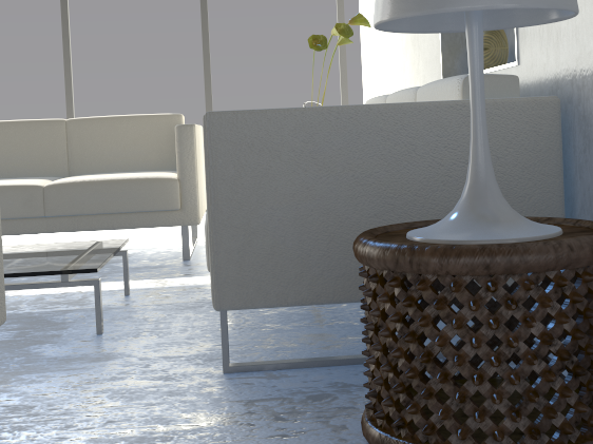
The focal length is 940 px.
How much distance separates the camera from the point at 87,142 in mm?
4586

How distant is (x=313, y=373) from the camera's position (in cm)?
210

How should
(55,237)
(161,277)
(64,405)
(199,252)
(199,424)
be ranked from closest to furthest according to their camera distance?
(199,424)
(64,405)
(161,277)
(199,252)
(55,237)

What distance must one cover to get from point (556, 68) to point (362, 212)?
0.58 m

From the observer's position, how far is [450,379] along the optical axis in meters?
1.46

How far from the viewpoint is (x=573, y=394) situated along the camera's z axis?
144 cm

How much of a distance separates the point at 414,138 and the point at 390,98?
42.5 inches

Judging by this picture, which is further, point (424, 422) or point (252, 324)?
point (252, 324)

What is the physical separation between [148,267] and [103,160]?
89 centimetres

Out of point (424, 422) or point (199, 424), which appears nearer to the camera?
point (424, 422)

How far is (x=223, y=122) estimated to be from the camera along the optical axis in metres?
2.04

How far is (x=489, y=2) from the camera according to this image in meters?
1.41

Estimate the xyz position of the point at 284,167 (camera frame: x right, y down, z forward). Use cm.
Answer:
(-3, -12, 205)

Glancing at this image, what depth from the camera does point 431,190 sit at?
208cm

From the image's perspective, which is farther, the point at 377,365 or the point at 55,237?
the point at 55,237

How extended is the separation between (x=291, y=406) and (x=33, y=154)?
3072mm

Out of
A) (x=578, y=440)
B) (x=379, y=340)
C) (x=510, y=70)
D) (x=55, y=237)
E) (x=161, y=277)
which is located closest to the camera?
(x=578, y=440)

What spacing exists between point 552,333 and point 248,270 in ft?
2.66

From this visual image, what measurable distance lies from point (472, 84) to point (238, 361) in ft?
3.20

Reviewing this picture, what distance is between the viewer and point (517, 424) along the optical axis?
144 cm

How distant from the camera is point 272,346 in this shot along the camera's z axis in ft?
7.82

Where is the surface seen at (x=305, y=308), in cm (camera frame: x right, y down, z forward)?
(3, 26, 286)

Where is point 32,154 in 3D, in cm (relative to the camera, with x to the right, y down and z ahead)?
(-129, -33, 458)
